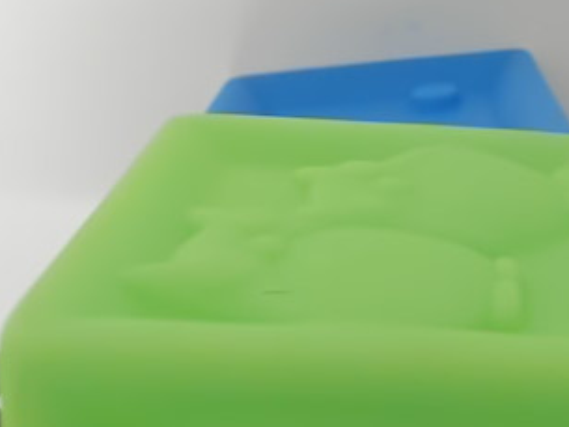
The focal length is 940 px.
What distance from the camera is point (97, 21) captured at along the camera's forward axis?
0.17 metres

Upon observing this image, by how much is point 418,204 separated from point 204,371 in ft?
0.09

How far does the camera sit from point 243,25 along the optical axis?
0.542 feet

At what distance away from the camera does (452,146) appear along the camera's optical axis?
9.8cm

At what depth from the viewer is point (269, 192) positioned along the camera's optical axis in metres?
0.09

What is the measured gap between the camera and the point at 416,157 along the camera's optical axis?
0.315 feet

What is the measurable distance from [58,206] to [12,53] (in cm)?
2.9

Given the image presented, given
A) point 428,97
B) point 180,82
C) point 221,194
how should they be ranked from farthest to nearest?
1. point 180,82
2. point 428,97
3. point 221,194

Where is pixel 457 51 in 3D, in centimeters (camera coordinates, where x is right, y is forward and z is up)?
(3.0, 16.2, 2.8)

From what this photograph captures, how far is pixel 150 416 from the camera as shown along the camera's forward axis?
7.1 centimetres

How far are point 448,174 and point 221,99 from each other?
72 mm

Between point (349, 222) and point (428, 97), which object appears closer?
point (349, 222)

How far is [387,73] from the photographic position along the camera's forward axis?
0.521 feet

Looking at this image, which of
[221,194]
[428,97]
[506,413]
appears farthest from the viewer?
[428,97]

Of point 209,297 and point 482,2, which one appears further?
point 482,2

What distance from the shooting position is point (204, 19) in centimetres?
16.6

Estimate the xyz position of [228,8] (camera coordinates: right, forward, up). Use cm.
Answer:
(-1.0, 16.5, 3.6)

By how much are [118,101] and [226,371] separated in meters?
0.11

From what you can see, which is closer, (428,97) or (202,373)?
(202,373)

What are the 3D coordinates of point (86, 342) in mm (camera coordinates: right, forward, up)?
(-14, 71, -9)

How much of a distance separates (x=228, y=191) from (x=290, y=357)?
2.5 centimetres

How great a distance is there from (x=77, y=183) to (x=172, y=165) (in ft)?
0.29

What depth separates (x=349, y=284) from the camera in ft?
0.25
